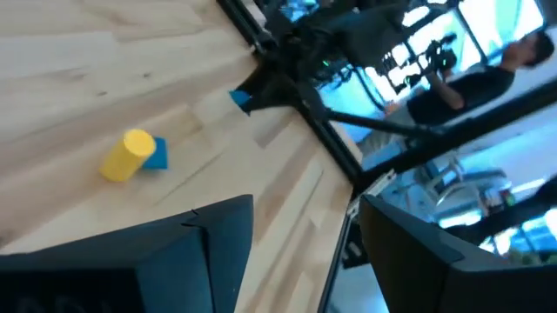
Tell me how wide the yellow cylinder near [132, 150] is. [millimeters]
29 mm.
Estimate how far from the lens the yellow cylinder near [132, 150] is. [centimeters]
25.8 cm.
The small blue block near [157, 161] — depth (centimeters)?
31.9 cm.
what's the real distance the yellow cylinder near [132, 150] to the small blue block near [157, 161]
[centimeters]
6.2 cm.
